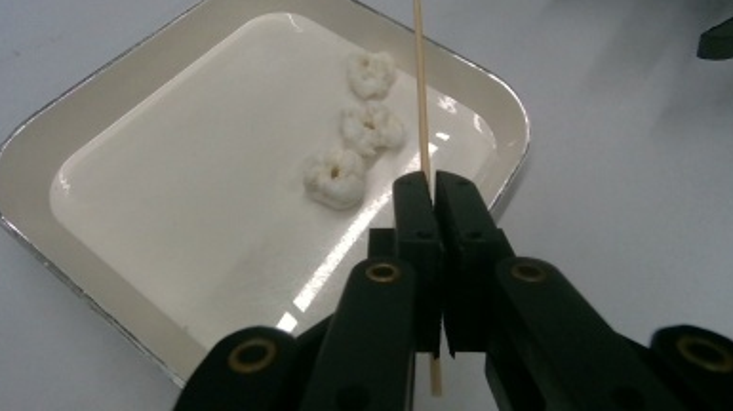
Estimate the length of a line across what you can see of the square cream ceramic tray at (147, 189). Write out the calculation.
True size: about 14.9 cm
Opposite edges: (74, 286), (412, 57)
Size in the image = sqrt((412 - 74)^2 + (286 - 57)^2) = 408 px
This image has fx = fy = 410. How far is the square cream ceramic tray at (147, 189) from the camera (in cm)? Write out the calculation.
Distance = focal length * true size / size in the image = 410 * 14.9 / 408 = 15.0 cm
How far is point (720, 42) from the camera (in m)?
0.15
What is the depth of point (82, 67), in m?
0.18
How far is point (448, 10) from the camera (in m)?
0.21
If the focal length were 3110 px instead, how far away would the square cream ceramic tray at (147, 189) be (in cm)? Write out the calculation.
Distance = focal length * true size / size in the image = 3110 * 14.9 / 408 = 113.6 cm
